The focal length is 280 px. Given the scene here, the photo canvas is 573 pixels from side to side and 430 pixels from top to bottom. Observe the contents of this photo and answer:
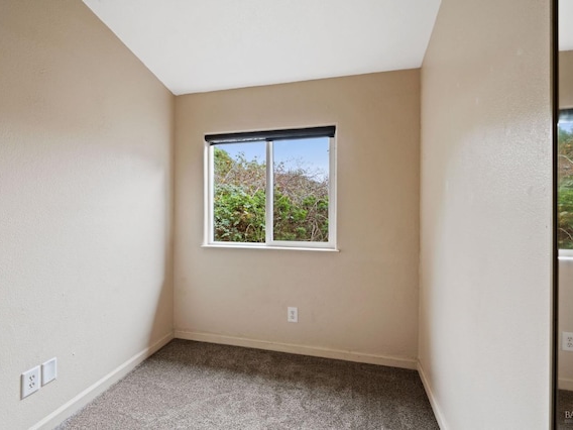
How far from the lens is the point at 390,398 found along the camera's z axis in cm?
178

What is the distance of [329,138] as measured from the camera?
232 centimetres

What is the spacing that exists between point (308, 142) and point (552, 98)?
1789 mm

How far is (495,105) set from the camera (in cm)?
97

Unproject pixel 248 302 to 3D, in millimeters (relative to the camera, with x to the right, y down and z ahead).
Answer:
(-331, 755, 2404)

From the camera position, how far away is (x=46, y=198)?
148cm

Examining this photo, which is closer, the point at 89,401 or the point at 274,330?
the point at 89,401

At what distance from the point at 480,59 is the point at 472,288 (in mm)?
887

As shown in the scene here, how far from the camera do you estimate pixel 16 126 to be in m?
1.34

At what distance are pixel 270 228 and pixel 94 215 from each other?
4.28ft

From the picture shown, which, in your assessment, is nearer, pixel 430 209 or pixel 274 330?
pixel 430 209

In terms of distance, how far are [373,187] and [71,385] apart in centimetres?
235

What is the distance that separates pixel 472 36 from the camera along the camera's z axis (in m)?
1.15

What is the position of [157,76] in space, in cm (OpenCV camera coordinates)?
(-109, -117, 231)

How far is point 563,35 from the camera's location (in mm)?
648

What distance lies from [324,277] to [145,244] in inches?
57.8

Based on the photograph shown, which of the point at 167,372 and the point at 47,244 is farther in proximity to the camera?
the point at 167,372

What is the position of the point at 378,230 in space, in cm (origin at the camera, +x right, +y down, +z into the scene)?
(70, 12, 216)

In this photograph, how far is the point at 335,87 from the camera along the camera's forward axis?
87.9 inches

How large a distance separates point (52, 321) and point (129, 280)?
57 cm

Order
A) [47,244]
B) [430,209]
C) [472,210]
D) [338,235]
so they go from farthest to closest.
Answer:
[338,235] → [430,209] → [47,244] → [472,210]

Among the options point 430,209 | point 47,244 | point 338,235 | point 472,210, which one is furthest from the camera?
point 338,235

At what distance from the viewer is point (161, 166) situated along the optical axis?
7.89 ft
